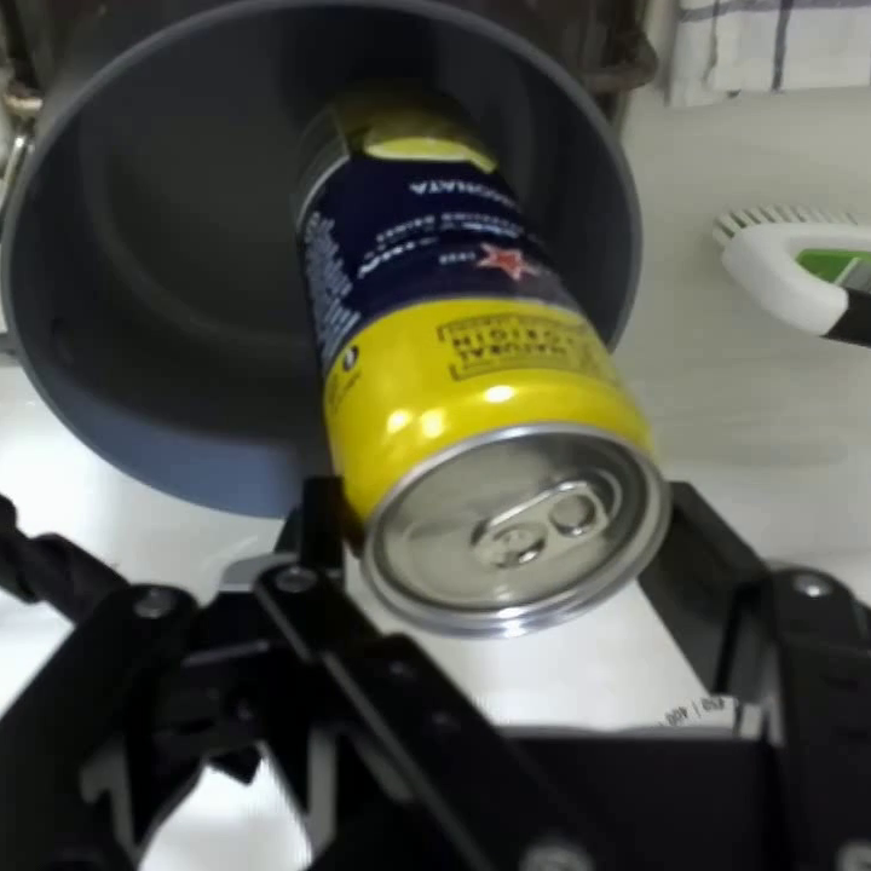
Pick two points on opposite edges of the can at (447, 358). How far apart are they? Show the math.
True span ~ 4.9 cm
Endpoints: (323, 394), (587, 319)
Span in the image = sqrt((587 - 323)**2 + (394 - 319)**2) = 274 px
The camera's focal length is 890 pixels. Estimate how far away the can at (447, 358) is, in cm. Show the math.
Depth = focal length * true span / span in the image = 890 * 4.9 / 274 = 15.9 cm
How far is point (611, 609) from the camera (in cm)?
30.8
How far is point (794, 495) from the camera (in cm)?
40.9
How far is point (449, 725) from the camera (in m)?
0.087
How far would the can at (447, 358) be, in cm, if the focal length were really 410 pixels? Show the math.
Depth = focal length * true span / span in the image = 410 * 4.9 / 274 = 7.3 cm
